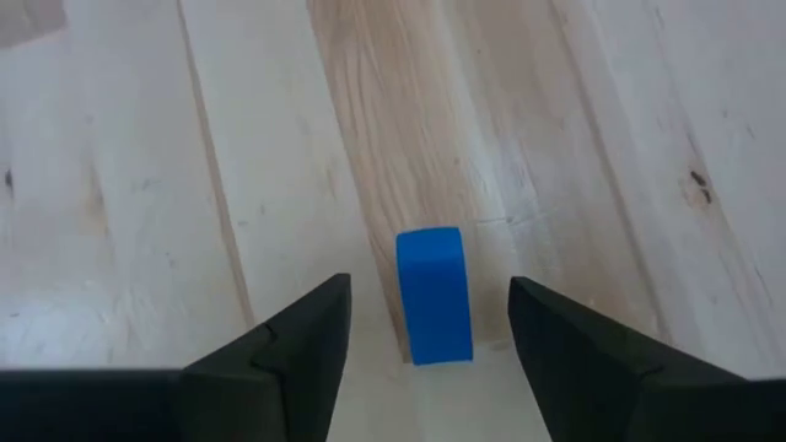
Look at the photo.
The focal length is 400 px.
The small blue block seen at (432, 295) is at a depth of 10.5cm.
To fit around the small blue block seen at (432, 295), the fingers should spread 1.8cm.
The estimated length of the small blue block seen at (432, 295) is 3.7cm.
